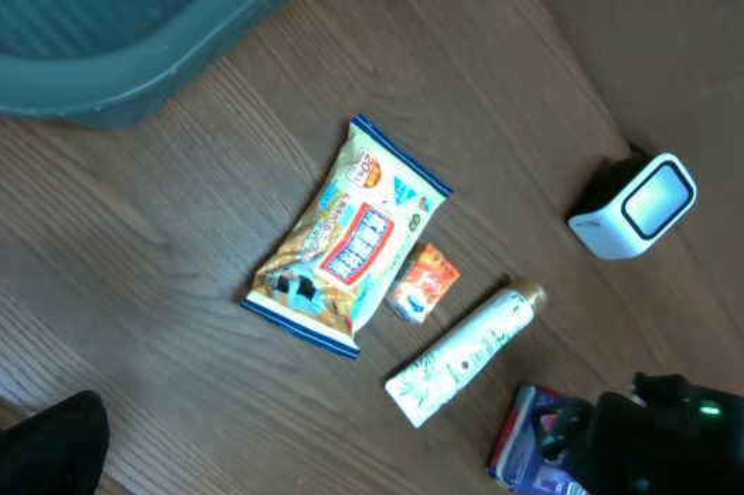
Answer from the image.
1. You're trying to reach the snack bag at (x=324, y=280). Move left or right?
For the snack bag at (x=324, y=280), it's left.
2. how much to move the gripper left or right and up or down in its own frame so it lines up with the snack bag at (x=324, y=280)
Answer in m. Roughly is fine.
Go 0.02 m left and 0.15 m down.
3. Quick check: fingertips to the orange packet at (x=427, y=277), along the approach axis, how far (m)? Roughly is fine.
0.37 m.
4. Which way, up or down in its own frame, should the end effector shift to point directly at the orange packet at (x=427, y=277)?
Move the gripper down.
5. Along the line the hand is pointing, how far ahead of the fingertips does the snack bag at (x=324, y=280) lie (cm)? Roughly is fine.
33 cm along the approach axis.
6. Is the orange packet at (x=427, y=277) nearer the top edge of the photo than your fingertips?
Yep.
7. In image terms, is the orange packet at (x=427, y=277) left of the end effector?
nope
